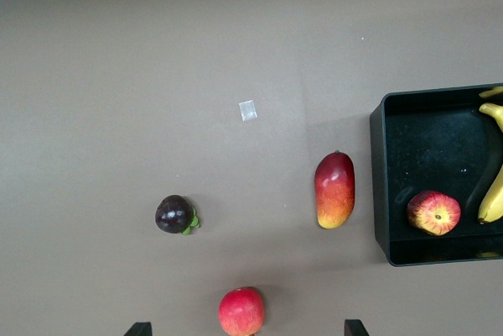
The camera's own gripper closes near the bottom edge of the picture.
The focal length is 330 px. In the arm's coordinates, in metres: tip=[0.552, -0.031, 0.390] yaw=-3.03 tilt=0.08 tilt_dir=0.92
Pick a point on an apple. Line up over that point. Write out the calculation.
Apple: pixel (432, 210)
Going straight down, the gripper lands at: (277, 208)
Error right in the image: about 0.235 m
Error up in the image: about 0.005 m
Image right, in the arm's axes = (cos(yaw), sin(yaw)) = (cos(-3.03), sin(-3.03)) = (-0.994, -0.111)
Image up, in the arm's axes = (-sin(yaw), cos(yaw)) = (0.111, -0.994)
Move = error right * image right + error up * image up = 0.235 * (-0.994, -0.111) + 0.005 * (0.111, -0.994) = (-0.233, -0.031) m
Target = tip + move = (0.552, -0.031) + (-0.233, -0.031) = (0.319, -0.062) m
Distance to move = sqrt((-0.233)^2 + (-0.031)^2) = 0.235 m
Lined up already (within 0.02 m)? 0.235 >= 0.02, so no
